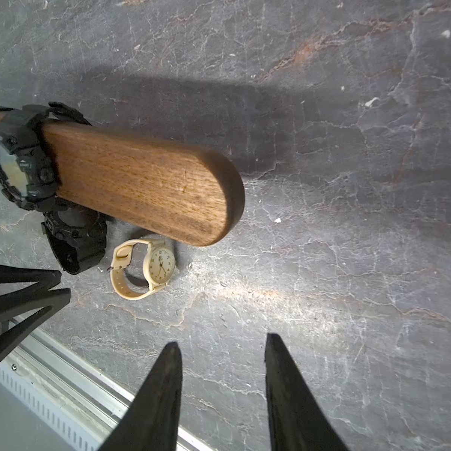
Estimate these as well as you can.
To keep clear of the black watch near (76, 238), should the operator jog the gripper to the right or left, as seen in the camera image?
[1] left
[2] right
=> [2] right
If I poke the black watch near (76, 238) on its left side, will it slide toward the centre of the photo?
[1] yes
[2] no
=> [1] yes
